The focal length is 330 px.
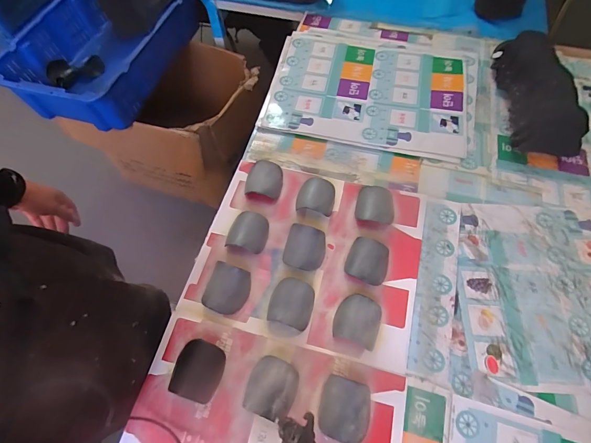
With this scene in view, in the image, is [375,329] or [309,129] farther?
[309,129]

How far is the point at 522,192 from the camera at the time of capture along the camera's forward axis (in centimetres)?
80.3

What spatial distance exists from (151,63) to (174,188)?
524 mm

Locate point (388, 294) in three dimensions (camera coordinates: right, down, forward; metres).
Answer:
(0.192, 0.152, 0.686)

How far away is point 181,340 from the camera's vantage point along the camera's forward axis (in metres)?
0.639

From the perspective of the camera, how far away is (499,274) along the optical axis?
27.77 inches

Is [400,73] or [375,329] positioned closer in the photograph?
[375,329]

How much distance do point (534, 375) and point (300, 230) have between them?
1.699 ft

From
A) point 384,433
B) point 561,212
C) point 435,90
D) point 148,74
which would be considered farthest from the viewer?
point 148,74

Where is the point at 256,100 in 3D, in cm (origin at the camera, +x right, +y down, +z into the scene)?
(-15.0, -46.0, 126.9)

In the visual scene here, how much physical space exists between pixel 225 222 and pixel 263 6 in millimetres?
941

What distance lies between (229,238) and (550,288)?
68.3cm

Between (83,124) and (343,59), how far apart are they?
1.000 m

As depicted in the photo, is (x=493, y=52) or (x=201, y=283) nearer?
(x=201, y=283)

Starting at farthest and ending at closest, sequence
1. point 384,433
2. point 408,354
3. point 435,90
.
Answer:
1. point 435,90
2. point 408,354
3. point 384,433

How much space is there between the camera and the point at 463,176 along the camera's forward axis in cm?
83.2

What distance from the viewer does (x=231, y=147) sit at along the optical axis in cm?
141.0

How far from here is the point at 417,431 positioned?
57.3 cm

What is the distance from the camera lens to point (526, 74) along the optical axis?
90.4 centimetres

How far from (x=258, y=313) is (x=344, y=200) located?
0.327 metres

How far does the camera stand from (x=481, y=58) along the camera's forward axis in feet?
3.433

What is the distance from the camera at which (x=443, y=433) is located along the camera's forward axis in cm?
56.7

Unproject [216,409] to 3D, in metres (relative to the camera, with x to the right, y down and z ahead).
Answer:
(-0.140, 0.332, 0.592)
